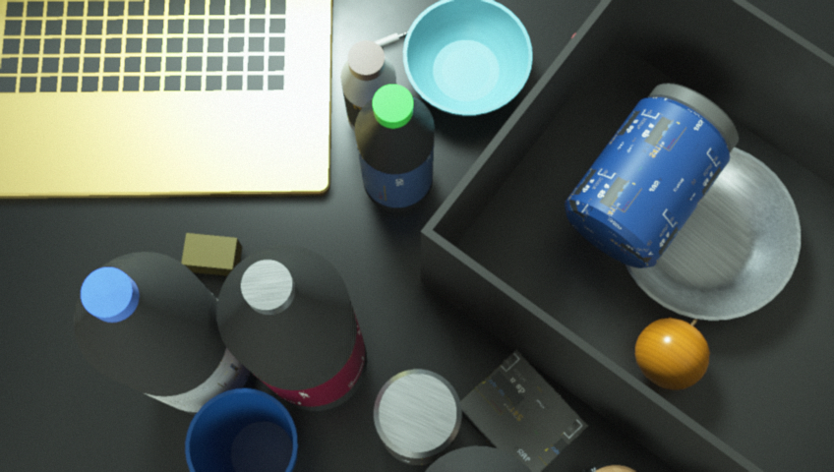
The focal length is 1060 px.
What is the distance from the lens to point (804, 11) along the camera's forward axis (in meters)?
1.006

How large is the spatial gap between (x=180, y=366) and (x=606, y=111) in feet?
1.578

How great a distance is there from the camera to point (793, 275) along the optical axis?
36.90 inches

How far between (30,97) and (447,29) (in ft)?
1.276

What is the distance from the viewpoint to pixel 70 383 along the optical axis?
918 millimetres

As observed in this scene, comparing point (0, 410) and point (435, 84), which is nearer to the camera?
point (0, 410)

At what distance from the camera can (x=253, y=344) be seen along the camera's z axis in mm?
667

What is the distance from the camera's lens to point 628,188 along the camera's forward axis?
0.830m

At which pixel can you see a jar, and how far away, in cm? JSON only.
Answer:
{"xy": [652, 175], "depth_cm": 83.1}

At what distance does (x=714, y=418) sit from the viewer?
2.971ft

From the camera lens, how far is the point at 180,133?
96.4 centimetres

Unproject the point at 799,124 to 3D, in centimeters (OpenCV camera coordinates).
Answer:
(32.7, -9.6, 90.8)

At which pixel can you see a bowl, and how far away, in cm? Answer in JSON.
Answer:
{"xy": [467, 56], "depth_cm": 99.1}

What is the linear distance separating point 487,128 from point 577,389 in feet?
0.837

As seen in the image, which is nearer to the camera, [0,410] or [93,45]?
[0,410]

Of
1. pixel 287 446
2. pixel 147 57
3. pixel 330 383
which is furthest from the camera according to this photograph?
pixel 147 57

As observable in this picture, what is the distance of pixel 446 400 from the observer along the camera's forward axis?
2.598ft

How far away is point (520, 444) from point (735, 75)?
0.364 meters

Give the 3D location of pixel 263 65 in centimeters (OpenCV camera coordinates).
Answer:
(-14.2, -15.8, 97.9)
